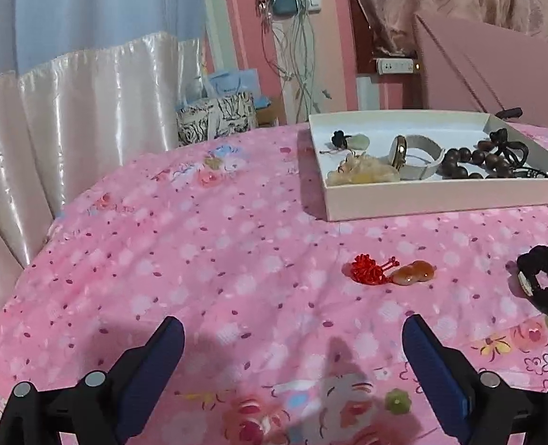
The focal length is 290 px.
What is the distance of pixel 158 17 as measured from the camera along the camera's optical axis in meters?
0.460

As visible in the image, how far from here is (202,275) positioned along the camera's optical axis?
216mm

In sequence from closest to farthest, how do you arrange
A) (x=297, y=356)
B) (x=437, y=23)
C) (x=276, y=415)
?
(x=276, y=415), (x=297, y=356), (x=437, y=23)

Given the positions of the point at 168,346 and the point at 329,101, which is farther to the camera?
the point at 329,101

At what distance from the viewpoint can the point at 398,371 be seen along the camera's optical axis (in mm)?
128

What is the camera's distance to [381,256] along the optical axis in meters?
0.204

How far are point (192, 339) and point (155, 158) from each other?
1.264ft

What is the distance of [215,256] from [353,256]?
0.108 m

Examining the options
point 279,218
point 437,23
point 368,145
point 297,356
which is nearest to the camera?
point 297,356

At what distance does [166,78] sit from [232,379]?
1.912ft

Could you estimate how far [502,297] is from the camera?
0.483ft

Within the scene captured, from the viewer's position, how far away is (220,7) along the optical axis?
85.2cm

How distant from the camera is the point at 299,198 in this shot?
288 millimetres

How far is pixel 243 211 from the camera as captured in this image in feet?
0.927

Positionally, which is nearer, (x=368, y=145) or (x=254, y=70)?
(x=368, y=145)

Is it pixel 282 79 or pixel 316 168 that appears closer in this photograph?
pixel 316 168

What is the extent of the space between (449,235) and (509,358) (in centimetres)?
11.7

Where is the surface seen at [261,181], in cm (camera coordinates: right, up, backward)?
(-1.5, 4.7, -32.9)

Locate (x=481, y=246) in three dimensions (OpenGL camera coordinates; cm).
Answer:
(16.5, -1.7, -19.0)

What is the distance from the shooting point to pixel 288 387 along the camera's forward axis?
0.132 meters

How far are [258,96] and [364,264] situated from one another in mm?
935

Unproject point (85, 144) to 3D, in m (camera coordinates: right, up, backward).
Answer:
(-0.329, 0.140, -0.421)

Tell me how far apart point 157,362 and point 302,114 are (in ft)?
3.639
